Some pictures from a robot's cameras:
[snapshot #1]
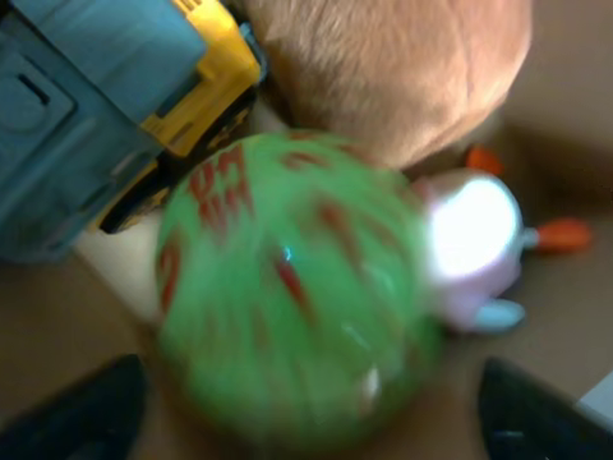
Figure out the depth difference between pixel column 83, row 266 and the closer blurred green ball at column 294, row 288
7.2 cm
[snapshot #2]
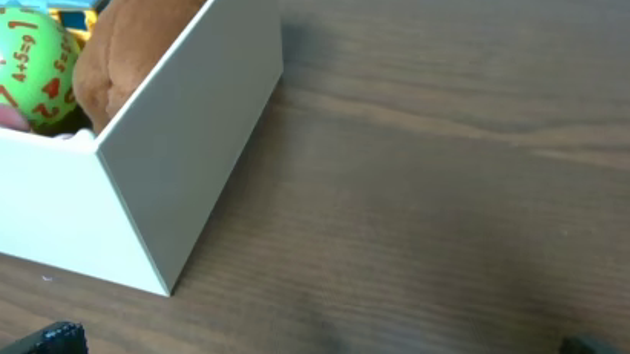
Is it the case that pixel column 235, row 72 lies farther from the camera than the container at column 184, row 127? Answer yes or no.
yes
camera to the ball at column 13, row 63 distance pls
25.7 cm
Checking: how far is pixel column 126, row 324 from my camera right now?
23.2 cm
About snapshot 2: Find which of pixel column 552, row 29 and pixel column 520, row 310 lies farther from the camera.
pixel column 552, row 29
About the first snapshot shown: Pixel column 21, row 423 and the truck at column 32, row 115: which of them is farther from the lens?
the truck at column 32, row 115
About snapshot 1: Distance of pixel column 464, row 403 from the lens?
12.1 cm
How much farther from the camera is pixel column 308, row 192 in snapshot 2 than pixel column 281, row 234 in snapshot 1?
18.8 cm
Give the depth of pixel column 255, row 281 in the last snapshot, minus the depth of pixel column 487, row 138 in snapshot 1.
7.0 cm
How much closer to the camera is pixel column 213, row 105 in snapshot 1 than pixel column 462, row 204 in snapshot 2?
16.4 cm
